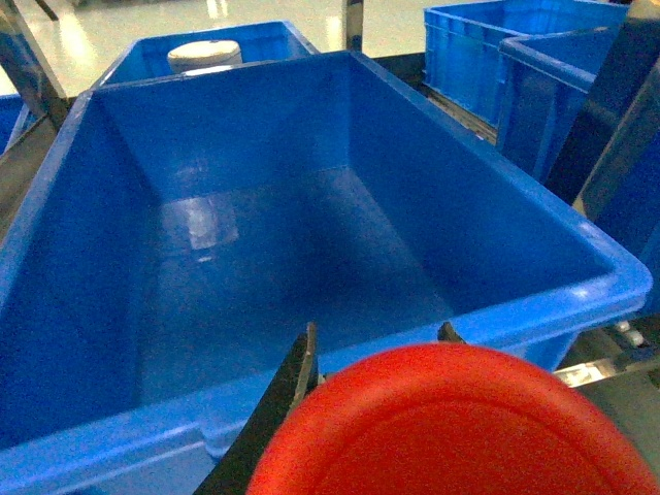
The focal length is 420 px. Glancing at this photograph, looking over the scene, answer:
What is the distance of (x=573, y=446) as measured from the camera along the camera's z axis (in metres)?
0.067

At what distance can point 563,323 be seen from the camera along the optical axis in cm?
19.3

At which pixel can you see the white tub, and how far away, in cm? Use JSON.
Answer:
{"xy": [202, 53], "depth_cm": 79.8}

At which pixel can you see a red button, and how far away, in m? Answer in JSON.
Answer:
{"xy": [443, 428], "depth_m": 0.066}

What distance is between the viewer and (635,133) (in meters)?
0.287

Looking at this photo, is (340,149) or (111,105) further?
(340,149)

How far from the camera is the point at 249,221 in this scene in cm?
55.6

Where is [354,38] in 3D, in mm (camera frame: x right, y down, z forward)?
(36, -475, 902)

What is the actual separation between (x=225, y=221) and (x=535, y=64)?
44.2 cm

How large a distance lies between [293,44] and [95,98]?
42.1cm

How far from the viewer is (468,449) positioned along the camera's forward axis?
67mm

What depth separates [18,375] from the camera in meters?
0.218

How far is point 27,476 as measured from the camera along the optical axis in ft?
0.484

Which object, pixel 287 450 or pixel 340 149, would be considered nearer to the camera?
pixel 287 450

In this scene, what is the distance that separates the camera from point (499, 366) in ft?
0.239

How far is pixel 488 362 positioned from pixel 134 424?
14.4cm

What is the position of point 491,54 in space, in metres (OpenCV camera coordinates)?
(0.268, -0.353, 0.719)

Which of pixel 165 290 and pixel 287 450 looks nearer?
pixel 287 450

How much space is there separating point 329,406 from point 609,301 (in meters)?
0.186
